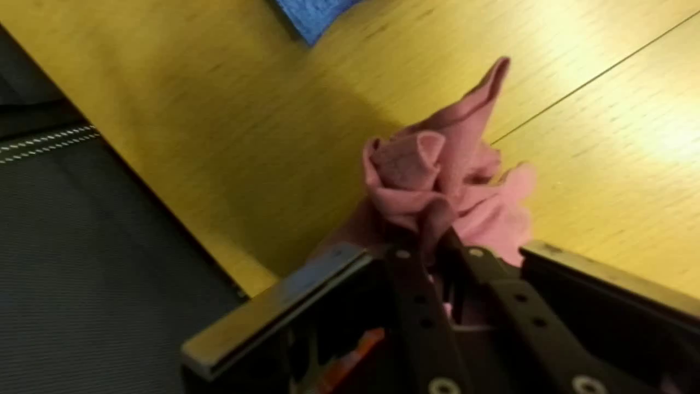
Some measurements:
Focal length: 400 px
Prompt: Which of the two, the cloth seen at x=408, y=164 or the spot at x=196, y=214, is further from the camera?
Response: the spot at x=196, y=214

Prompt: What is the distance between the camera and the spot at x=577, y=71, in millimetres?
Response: 260 millimetres

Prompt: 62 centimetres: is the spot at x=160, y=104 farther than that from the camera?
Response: nope

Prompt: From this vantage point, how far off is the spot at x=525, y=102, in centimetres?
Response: 27.0 centimetres

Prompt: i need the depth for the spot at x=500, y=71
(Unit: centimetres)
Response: 16.0 centimetres

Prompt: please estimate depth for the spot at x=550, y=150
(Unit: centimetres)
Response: 27.8 centimetres

